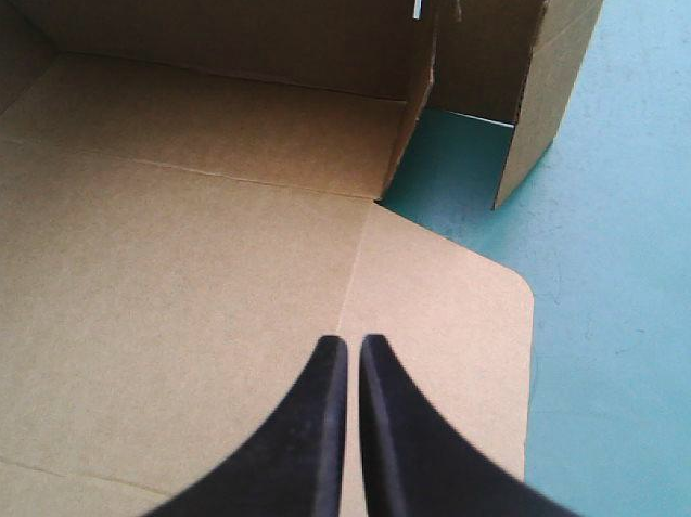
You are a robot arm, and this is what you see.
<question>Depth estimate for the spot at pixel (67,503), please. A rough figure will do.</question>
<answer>24 cm</answer>
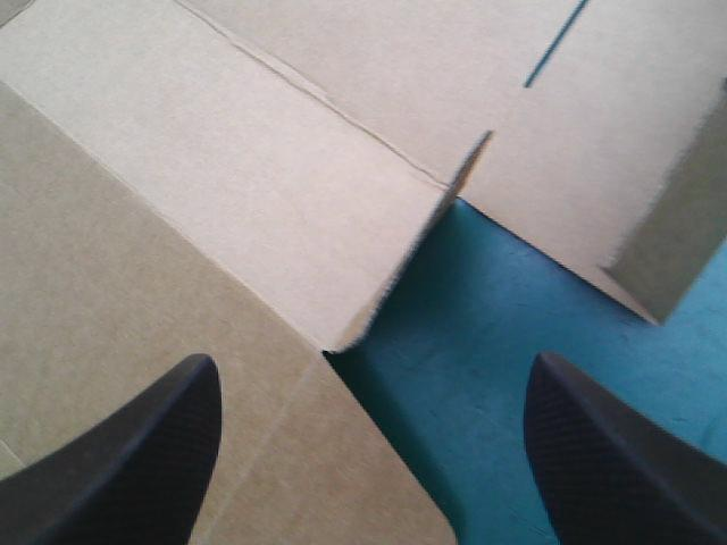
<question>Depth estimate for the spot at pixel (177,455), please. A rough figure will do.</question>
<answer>10 cm</answer>
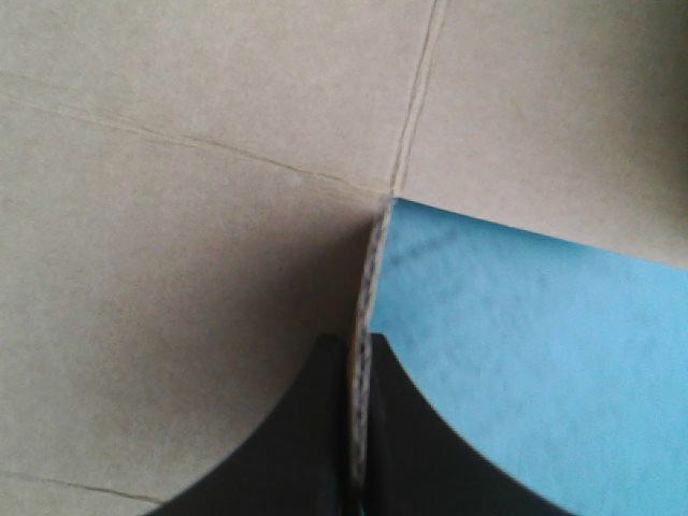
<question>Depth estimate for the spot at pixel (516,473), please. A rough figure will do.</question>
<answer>19 cm</answer>
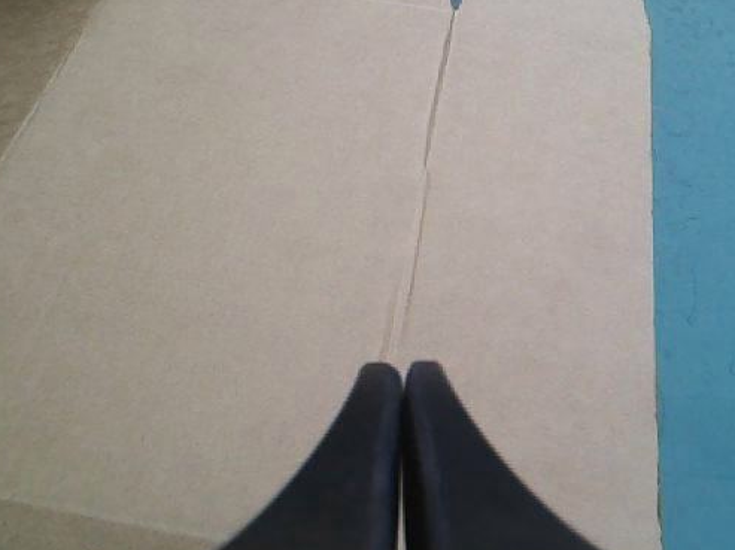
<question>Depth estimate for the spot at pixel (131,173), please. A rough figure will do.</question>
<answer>33 cm</answer>
